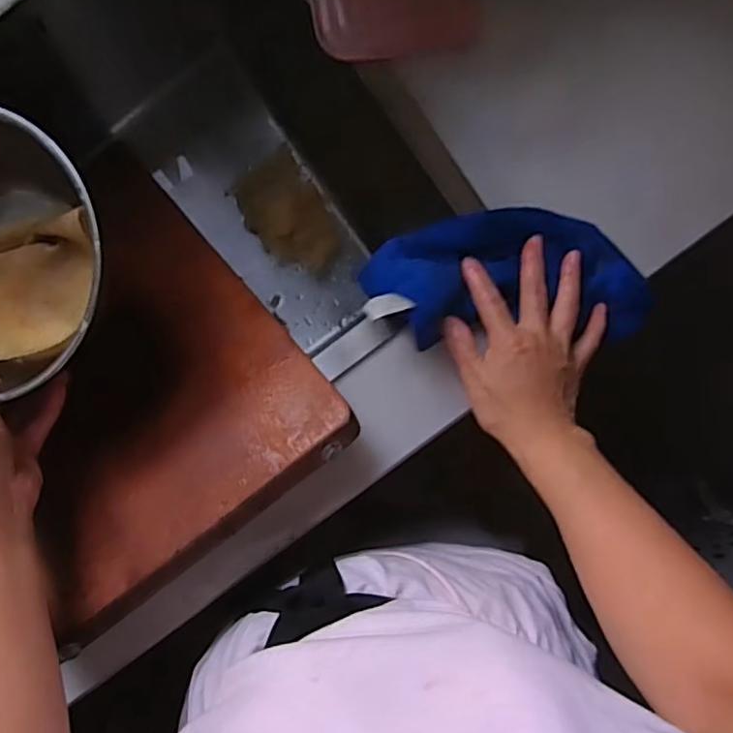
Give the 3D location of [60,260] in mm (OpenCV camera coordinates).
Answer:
(-235, -79, 477)

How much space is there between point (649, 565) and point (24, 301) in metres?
0.468

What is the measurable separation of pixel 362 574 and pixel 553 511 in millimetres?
139

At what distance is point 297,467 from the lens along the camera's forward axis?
44.0cm

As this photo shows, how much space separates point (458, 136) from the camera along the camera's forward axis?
0.557 m

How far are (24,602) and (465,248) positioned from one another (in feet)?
1.340

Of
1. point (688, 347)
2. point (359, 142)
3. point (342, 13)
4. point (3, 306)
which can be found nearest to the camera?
point (3, 306)

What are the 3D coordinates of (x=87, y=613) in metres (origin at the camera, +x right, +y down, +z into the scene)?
(-0.200, 0.176, 0.410)

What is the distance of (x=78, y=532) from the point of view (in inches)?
17.63

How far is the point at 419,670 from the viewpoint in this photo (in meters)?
0.269

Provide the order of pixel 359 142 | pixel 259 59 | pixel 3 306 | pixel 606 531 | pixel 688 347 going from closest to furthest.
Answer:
1. pixel 606 531
2. pixel 3 306
3. pixel 359 142
4. pixel 259 59
5. pixel 688 347

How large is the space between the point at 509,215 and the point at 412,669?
1.240 feet

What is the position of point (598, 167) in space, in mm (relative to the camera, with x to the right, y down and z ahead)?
(183, -154, 569)

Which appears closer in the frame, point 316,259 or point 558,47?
point 558,47

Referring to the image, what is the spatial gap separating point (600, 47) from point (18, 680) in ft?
2.056

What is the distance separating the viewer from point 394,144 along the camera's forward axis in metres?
0.557

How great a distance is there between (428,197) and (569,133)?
122 mm

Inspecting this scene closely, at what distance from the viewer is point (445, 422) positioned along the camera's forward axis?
52.3 cm

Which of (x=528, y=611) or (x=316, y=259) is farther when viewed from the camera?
(x=316, y=259)

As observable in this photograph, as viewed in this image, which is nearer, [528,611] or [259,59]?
[528,611]

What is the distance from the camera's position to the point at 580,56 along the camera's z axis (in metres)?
0.571

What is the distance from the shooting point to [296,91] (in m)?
0.669

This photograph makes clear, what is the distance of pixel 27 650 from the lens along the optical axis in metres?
0.330
